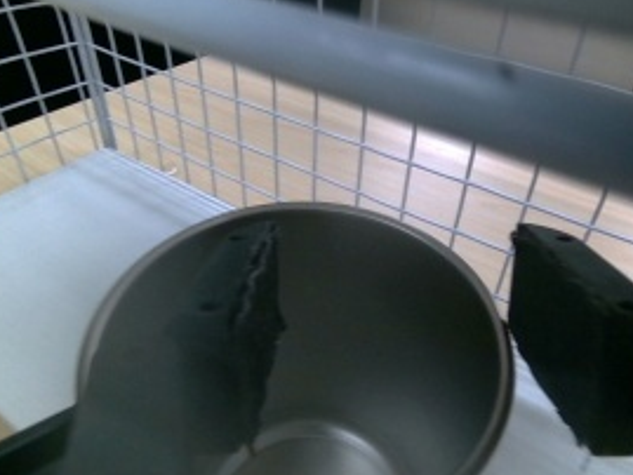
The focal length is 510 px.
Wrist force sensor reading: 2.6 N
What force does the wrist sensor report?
The wrist sensor reports a force of 2.6 N.

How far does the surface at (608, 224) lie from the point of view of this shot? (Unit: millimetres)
318 millimetres

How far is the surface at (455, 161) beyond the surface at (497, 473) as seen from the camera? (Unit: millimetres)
191 millimetres

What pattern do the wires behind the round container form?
A grid of rectangles

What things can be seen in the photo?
Round metal container, wire rack, gripper fingers, wooden surface

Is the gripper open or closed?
The gripper is open.

